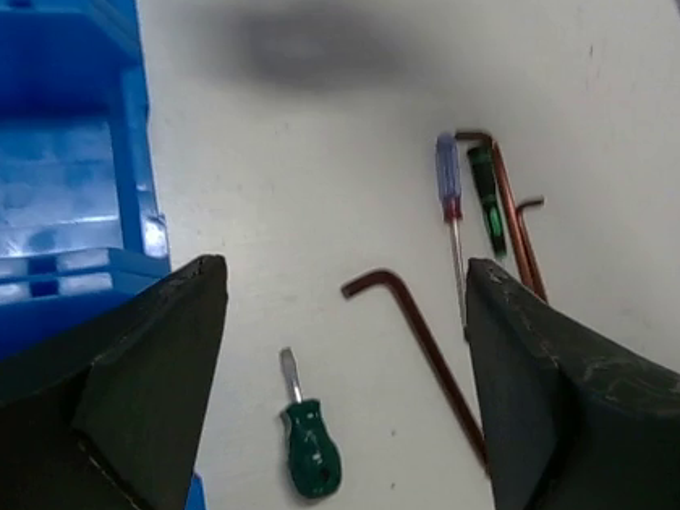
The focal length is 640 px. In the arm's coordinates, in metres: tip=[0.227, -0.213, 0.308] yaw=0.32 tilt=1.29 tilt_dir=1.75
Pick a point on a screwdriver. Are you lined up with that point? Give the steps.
Screwdriver: at (316, 468)
Going straight down, the gripper lands at: (157, 379)
Offset right in the picture ≈ 0.098 m
Offset up in the picture ≈ -0.051 m
Picture right, in the arm's axes = (cos(yaw), sin(yaw)) = (cos(0.32), sin(0.32)) = (0.949, 0.315)
Picture up, in the arm's axes = (-sin(yaw), cos(yaw)) = (-0.315, 0.949)
Move = offset right × picture right + offset up × picture up = 0.098 × (0.949, 0.315) + (-0.051) × (-0.315, 0.949) = (0.109, -0.018) m
New position = tip + move = (0.227, -0.213) + (0.109, -0.018) = (0.336, -0.231) m
Distance to move = √(0.109² + (-0.018)²) = 0.110 m
Lined up (within 0.02 m)? 0.110 ≥ 0.02, so no
